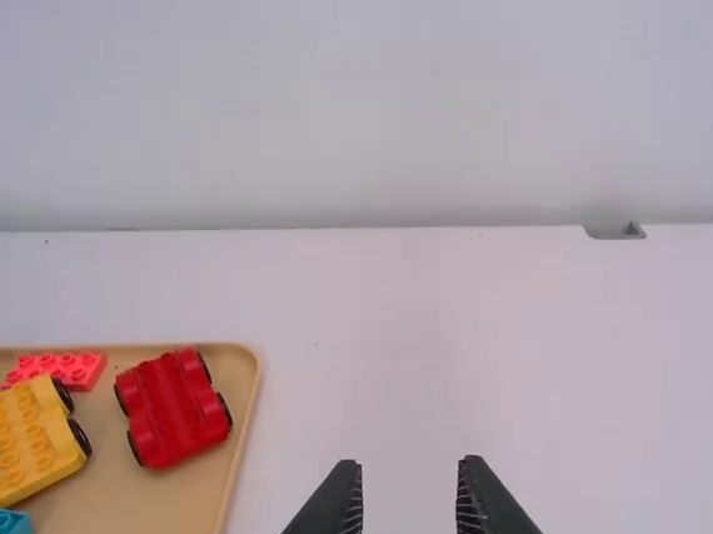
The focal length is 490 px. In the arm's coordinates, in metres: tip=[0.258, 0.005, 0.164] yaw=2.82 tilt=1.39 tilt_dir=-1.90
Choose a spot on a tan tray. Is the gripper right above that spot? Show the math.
Tan tray: at (176, 527)
Spot straight below the gripper: below the picture
Offset right in the picture ≈ -0.143 m
Offset up in the picture ≈ 0.100 m
Picture right, in the arm's axes = (cos(yaw), sin(yaw)) = (cos(2.82), sin(2.82)) = (-0.949, 0.316)
Picture up, in the arm's axes = (-sin(yaw), cos(yaw)) = (-0.316, -0.949)
Move = offset right * picture right + offset up * picture up = -0.143 * (-0.949, 0.316) + 0.100 * (-0.316, -0.949) = (0.104, -0.140) m
Goal = tip + move = (0.258, 0.005) + (0.104, -0.140) = (0.362, -0.135) m
Distance to move = sqrt(0.104^2 + (-0.140)^2) = 0.174 m
Lined up (within 0.02 m)? 0.174 >= 0.02, so no
